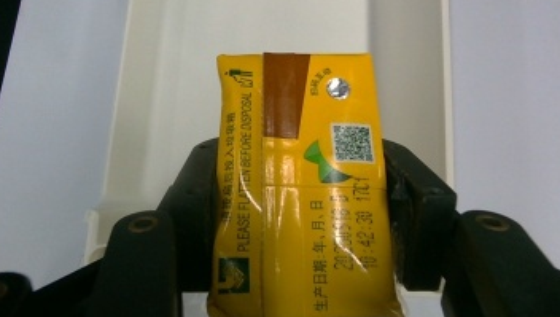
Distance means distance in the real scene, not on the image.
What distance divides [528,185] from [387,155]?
26.6 cm

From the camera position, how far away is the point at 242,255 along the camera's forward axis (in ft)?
0.250

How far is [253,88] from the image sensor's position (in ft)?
0.283

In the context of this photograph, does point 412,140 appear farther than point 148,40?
No

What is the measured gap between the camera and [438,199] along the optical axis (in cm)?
7.1

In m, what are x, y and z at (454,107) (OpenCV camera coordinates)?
(0.147, -0.043, 0.292)

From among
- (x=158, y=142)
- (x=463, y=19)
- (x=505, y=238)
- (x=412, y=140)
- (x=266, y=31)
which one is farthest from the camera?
(x=463, y=19)

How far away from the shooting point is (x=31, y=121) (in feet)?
0.832

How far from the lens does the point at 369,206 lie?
81 millimetres

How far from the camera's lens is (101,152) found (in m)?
0.254

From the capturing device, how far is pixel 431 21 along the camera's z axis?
214mm

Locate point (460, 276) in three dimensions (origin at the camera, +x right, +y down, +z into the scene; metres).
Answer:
(0.036, 0.023, 0.069)

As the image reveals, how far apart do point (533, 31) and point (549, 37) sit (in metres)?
0.016

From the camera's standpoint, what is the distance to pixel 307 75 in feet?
0.289

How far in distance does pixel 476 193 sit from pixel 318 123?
0.817 ft

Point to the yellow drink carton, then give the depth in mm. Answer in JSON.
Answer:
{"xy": [301, 191], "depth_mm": 80}

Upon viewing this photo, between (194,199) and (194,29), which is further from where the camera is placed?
(194,29)

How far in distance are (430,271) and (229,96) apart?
6.2cm
